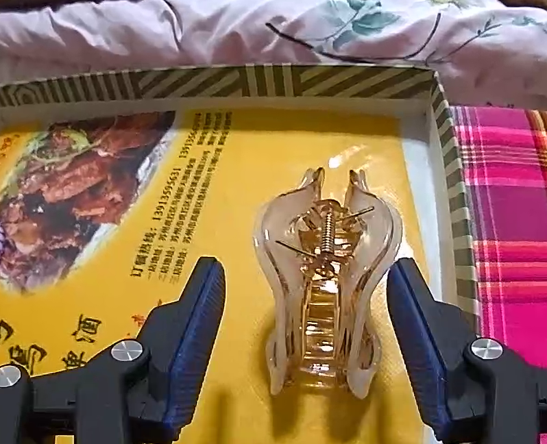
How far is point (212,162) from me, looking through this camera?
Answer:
The camera is separated from point (212,162) by 8.8 inches.
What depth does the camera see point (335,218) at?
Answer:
Relative to the camera, point (335,218) sits at a depth of 5.5 inches.
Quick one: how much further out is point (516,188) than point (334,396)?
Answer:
The distance from the camera to point (516,188) exceeds that to point (334,396) by 1.6 inches.
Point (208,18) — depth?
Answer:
Point (208,18) appears at a camera distance of 17.7 inches.
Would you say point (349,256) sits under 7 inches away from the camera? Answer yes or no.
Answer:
Yes
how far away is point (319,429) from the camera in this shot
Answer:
Along the camera's viewing axis, point (319,429) is 5.5 inches out.
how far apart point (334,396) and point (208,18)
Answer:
A string stretched from point (334,396) to point (208,18) would measure 17.3 inches.
